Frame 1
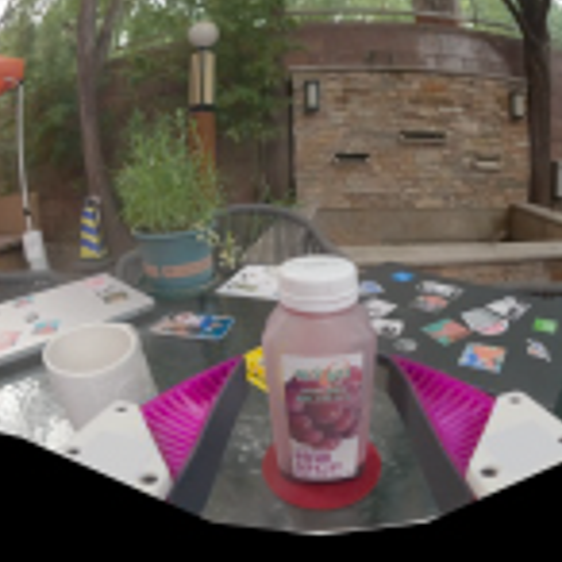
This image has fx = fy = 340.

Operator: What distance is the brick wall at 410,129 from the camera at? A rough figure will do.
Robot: 10 ft
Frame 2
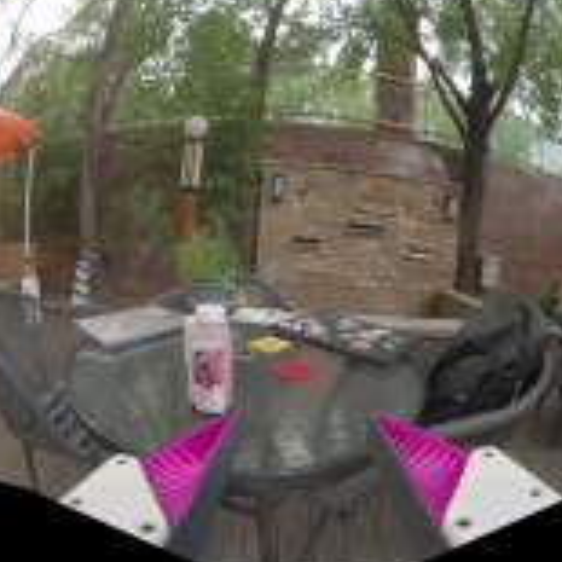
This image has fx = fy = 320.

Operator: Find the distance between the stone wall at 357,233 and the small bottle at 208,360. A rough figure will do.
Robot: 12 ft
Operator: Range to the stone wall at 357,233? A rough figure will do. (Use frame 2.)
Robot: 13 ft
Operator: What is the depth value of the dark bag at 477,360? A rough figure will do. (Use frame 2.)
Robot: 2 ft
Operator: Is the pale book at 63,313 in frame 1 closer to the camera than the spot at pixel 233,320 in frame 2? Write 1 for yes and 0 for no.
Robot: 1
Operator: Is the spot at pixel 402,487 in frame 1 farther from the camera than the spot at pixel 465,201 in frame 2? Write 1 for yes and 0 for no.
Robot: 0
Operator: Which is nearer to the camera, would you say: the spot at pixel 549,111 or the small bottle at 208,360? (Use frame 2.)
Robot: the small bottle at 208,360
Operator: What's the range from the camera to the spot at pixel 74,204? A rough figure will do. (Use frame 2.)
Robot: 10 ft
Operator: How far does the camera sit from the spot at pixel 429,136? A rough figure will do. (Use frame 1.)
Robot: 10 ft
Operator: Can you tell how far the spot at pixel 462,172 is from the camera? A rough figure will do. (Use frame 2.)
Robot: 12 ft
